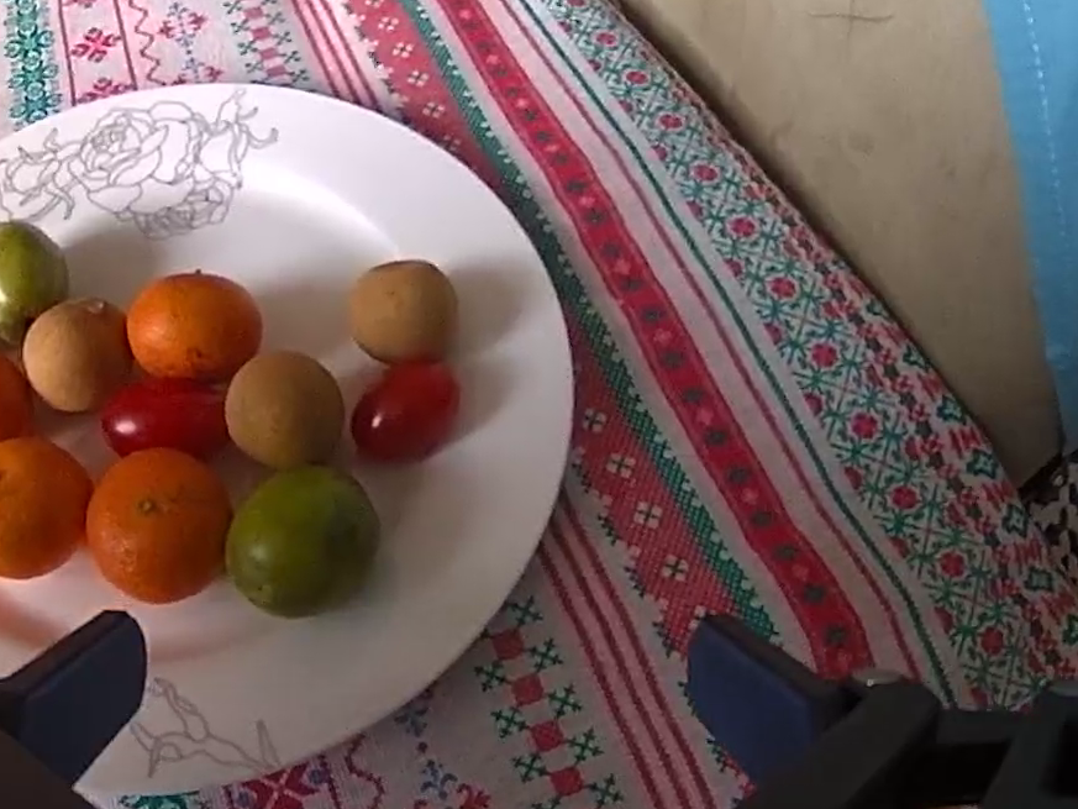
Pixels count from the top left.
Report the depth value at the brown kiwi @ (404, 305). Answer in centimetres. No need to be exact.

around 22 cm

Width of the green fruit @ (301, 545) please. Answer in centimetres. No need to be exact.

around 3 cm

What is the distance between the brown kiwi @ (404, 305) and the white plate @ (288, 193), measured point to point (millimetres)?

around 72 mm

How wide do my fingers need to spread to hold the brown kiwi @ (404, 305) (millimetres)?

around 26 mm

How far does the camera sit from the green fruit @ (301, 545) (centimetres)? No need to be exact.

around 18 cm

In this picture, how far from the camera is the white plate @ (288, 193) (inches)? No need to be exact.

around 11 in

